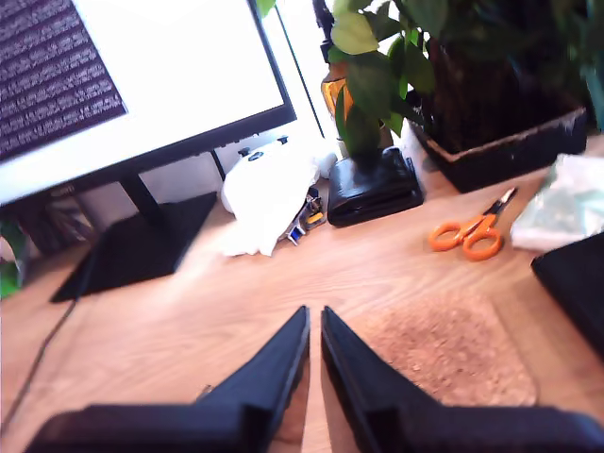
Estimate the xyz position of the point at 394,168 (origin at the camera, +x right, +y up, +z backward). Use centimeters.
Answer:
(9.0, 6.0, -44.1)

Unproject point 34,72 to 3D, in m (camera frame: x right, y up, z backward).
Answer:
(-0.269, 0.152, -0.424)

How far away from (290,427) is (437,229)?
292 millimetres

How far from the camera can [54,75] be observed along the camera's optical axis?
42.2 centimetres

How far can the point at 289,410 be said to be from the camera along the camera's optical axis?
90 mm

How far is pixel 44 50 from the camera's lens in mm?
412

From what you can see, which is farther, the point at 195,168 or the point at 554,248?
the point at 195,168

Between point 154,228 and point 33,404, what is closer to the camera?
point 33,404

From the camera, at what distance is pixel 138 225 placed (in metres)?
0.631

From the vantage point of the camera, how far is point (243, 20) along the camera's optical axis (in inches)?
14.65

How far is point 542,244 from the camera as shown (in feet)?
0.958

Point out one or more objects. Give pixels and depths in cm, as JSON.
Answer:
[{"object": "round cork coaster", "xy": [453, 349], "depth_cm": 26.0}]

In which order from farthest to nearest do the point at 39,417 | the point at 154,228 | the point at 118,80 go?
1. the point at 154,228
2. the point at 118,80
3. the point at 39,417

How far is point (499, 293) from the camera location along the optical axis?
288 millimetres

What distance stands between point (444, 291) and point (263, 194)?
23.2 centimetres

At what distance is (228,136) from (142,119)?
0.088 metres

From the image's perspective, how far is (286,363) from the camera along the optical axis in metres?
0.094

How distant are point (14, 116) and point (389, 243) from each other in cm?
40.6
